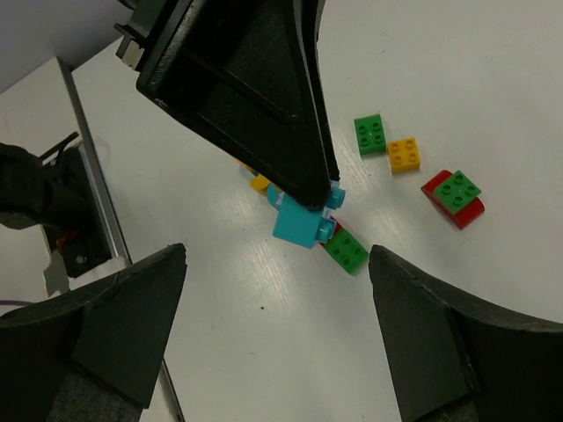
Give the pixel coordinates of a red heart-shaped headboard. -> I can't tell, because I don't see any red heart-shaped headboard.
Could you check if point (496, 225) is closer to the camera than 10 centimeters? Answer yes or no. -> no
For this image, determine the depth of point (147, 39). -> In camera coordinates, point (147, 39) has a depth of 12.8 centimeters.
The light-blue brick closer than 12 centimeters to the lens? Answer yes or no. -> no
